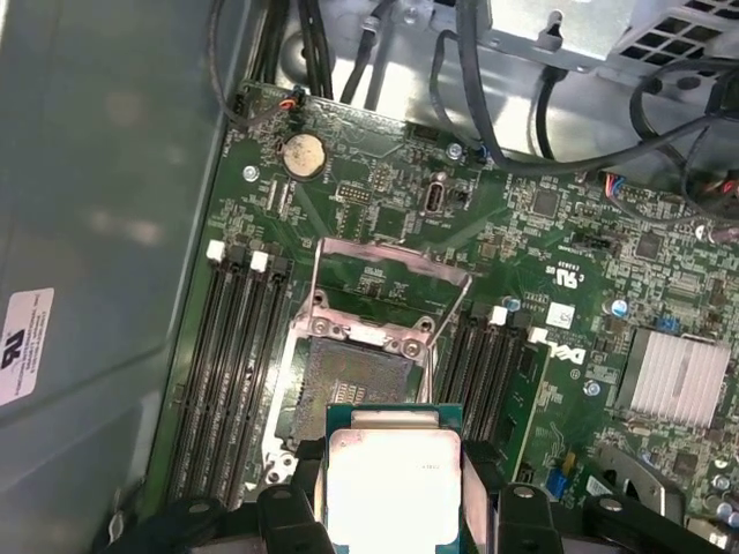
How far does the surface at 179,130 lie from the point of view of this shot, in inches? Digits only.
7
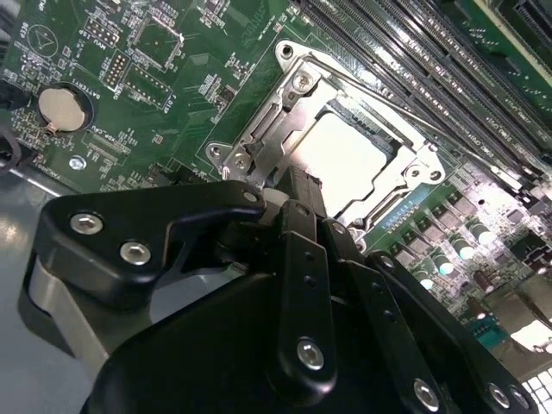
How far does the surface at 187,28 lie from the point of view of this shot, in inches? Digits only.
6
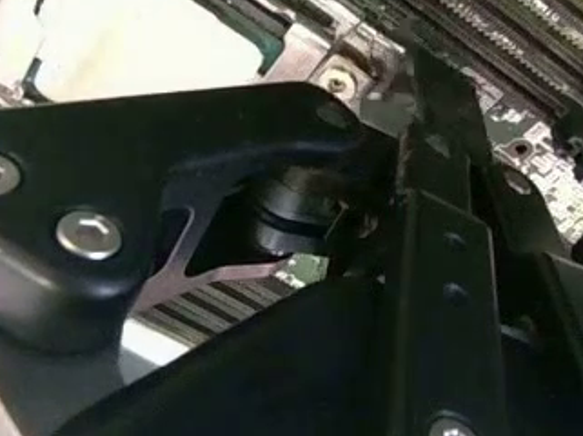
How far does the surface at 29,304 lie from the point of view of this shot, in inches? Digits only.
3
